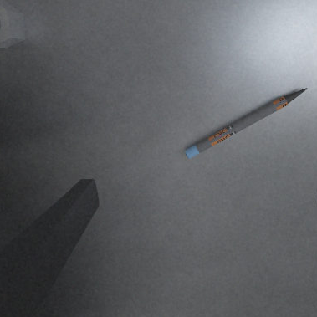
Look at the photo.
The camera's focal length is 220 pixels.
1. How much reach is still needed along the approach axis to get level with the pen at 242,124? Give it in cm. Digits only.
14.7
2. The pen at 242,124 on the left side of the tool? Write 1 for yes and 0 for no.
0
